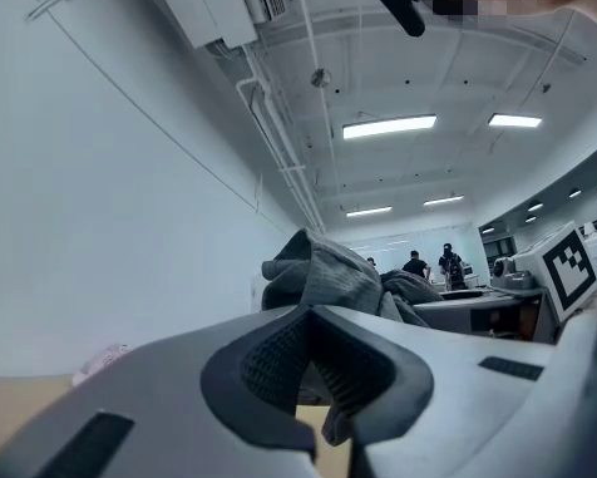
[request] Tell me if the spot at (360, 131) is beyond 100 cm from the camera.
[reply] Yes.
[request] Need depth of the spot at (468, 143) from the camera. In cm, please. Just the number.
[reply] 311.0
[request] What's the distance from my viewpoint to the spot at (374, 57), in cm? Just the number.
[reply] 161.1
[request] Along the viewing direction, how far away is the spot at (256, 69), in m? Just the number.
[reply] 1.241
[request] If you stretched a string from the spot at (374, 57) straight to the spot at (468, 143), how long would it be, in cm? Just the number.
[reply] 342.9
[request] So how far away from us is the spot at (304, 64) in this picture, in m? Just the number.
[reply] 1.780
